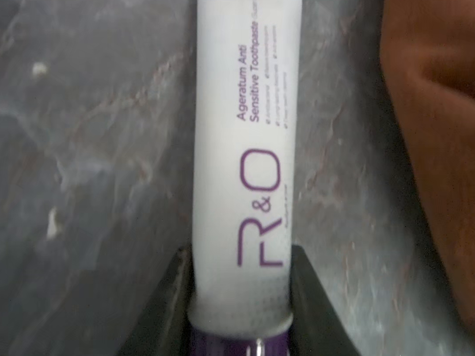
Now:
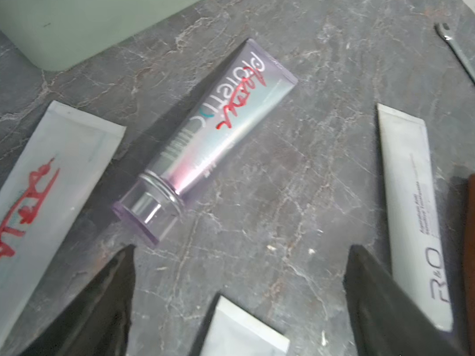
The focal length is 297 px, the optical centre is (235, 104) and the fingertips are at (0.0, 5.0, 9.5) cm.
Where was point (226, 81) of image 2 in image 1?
out of view
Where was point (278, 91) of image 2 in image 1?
out of view
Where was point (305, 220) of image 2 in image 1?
[28, 13]
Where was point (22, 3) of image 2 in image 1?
out of view
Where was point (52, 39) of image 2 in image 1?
out of view
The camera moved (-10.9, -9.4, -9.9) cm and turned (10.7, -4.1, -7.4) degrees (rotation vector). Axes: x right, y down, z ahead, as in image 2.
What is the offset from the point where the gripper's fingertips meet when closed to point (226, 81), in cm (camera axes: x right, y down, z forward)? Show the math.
Match in image 1: out of view, so can't triangulate
Depth by eye ≈ 21.4 cm
Right of the camera ≈ -0.6 cm
Down from the camera ≈ -1.5 cm
From the fingertips = (right, down, depth) − fingertips = (-0.6, -1.5, 21.4) − (0.0, 5.0, 9.5) = (-0.6, -6.5, 11.9) cm
Between the fingers? no
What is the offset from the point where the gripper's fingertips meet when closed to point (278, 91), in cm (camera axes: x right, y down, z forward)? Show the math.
Match in image 1: out of view, so can't triangulate
Depth by eye ≈ 23.4 cm
Right of the camera = (x − centre x) × depth / focal length = (278 − 235) × 23.4 / 297 = 3.4 cm
Down from the camera = (y − centre y) × depth / focal length = (91 − 104) × 23.4 / 297 = -1.0 cm
From the fingertips = (right, down, depth) − fingertips = (3.4, -1.0, 23.4) − (0.0, 5.0, 9.5) = (3.4, -6.0, 13.9) cm
Between the fingers? no
